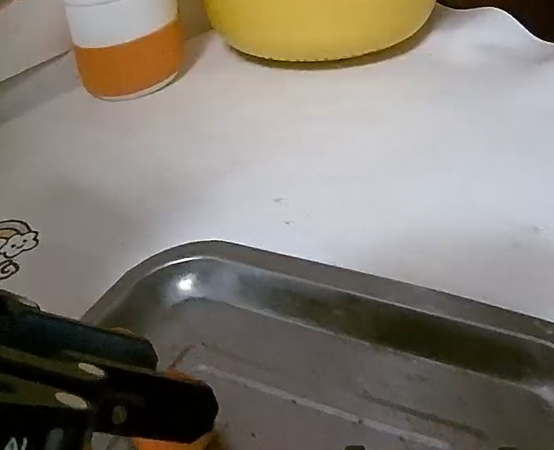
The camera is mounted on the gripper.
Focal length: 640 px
Give me the range from the camera to the point at x=225, y=135.
=> 38.4 cm
What is the depth value of the point at x=497, y=86?
=> 40.5 cm
If I'm looking through this camera, how far away is the point at x=300, y=249?
=> 29.2 cm
Estimate the distance between the camera and the point at x=234, y=406.
=> 22.0 cm
How far away does the point at x=498, y=234 sit from the point where this was shot?
=> 28.4 cm
For the log: distance between the point at x=415, y=228 and the point at x=498, y=234?
=> 3.9 cm
What distance is the point at x=415, y=228 from the camera at?
=> 29.4 cm
Find the distance between the point at x=225, y=135 and the point at x=448, y=47.
=> 19.0 cm
